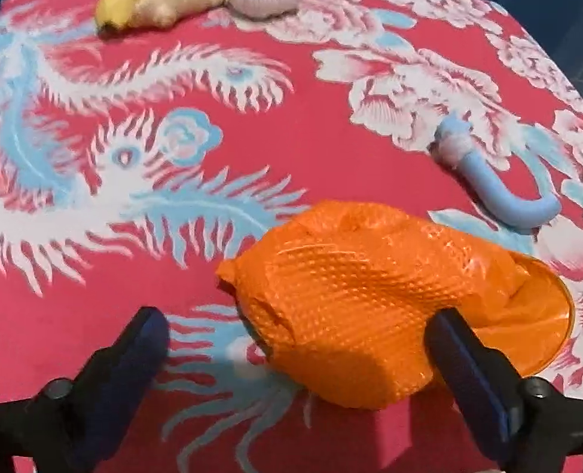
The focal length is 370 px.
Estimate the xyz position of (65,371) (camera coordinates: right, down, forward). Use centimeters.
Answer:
(-8.0, 4.9, 10.8)

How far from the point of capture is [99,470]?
0.304ft

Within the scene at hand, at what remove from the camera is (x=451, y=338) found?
3.57 inches

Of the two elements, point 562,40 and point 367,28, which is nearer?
point 367,28

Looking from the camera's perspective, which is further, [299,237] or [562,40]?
[562,40]

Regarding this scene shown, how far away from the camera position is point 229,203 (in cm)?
14.9

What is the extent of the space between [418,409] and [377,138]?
126mm

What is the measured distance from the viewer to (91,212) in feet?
0.459

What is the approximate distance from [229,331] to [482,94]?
219 millimetres

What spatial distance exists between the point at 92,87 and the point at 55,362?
0.496 feet

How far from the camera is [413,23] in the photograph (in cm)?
25.3

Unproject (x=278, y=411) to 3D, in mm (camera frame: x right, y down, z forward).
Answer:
(-4, 57, 112)

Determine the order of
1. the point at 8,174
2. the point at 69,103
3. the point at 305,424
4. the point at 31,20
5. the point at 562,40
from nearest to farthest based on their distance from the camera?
the point at 305,424 → the point at 8,174 → the point at 69,103 → the point at 31,20 → the point at 562,40

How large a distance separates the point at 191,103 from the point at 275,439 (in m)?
0.158

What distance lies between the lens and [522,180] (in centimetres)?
17.7

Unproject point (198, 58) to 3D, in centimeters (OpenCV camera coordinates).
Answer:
(-5.6, -10.5, 19.7)

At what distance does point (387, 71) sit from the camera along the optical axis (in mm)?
209

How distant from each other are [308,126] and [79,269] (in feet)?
0.405

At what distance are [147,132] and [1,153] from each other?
8.8cm

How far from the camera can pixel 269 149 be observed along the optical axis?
0.166m

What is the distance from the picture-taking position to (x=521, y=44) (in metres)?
0.277

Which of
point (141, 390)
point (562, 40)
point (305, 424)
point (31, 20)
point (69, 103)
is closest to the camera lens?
point (141, 390)

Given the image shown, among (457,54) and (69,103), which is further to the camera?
(457,54)
